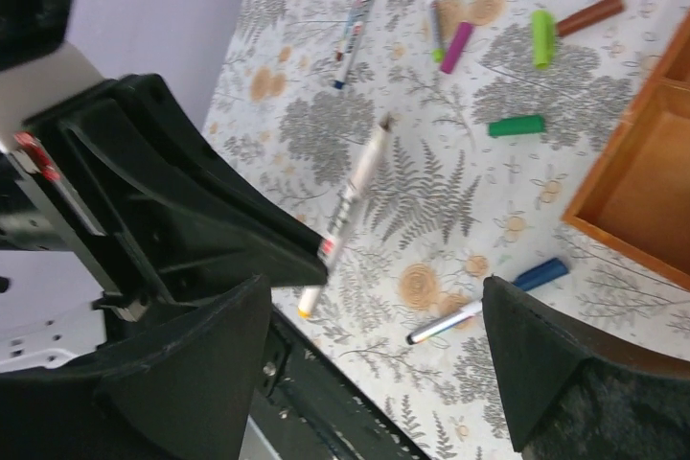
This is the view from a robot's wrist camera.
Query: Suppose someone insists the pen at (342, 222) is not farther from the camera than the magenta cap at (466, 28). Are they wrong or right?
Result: right
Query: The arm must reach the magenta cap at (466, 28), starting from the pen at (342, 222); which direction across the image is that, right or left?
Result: right
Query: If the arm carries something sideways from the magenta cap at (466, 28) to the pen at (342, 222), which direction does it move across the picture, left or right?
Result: left
